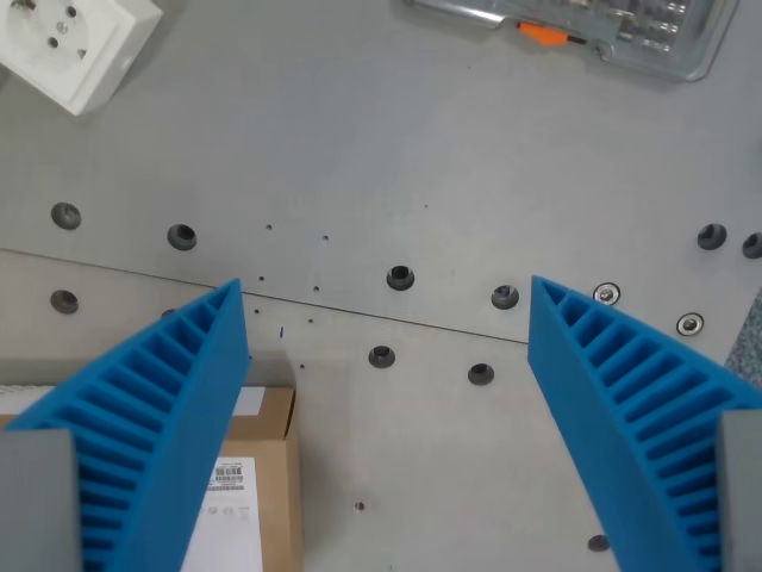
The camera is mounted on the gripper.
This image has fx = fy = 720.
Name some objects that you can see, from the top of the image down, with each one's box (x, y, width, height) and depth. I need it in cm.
1. white power socket: [0, 0, 162, 114]; 36.0 cm
2. clear plastic case: [410, 0, 327, 81]; 38.2 cm
3. brown cardboard box: [218, 388, 86, 184]; 45.1 cm

